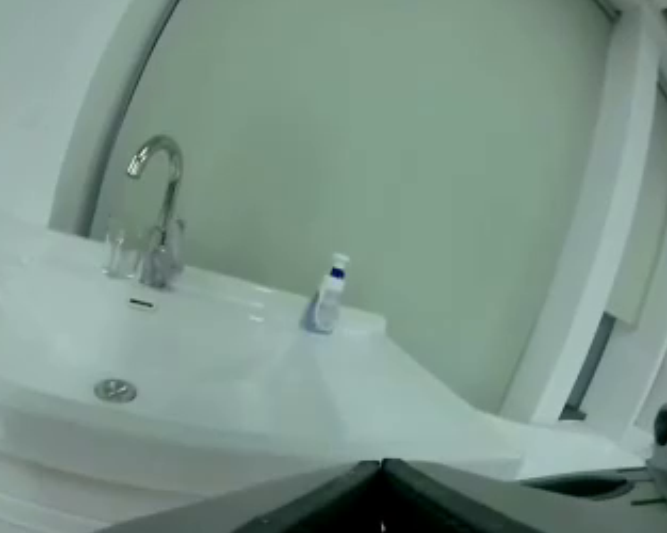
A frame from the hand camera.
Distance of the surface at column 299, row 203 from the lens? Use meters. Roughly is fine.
~0.83m
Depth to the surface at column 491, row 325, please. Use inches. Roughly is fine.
~41in
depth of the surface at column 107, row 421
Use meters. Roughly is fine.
~0.18m
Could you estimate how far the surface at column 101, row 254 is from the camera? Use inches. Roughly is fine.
~22in
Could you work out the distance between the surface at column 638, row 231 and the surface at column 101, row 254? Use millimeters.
~2118mm
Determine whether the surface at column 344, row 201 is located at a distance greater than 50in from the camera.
no
